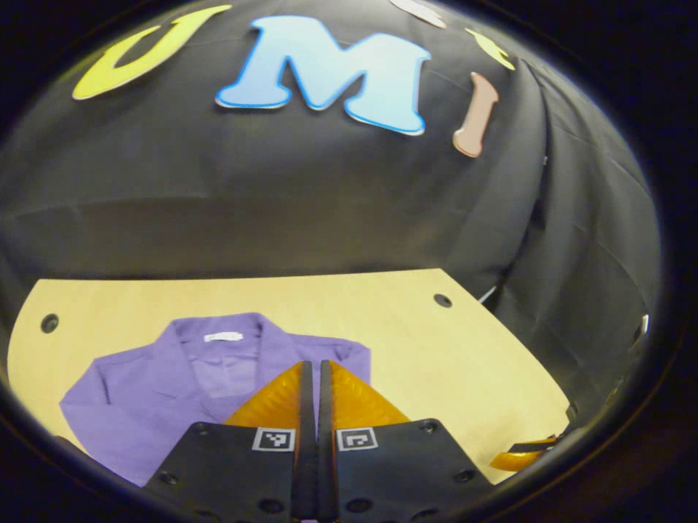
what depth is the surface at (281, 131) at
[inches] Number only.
13.6
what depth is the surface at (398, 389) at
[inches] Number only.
11.5
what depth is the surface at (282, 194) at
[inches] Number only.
16.1
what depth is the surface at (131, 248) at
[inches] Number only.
12.8
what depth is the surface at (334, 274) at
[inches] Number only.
22.6
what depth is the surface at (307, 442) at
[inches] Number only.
2.3
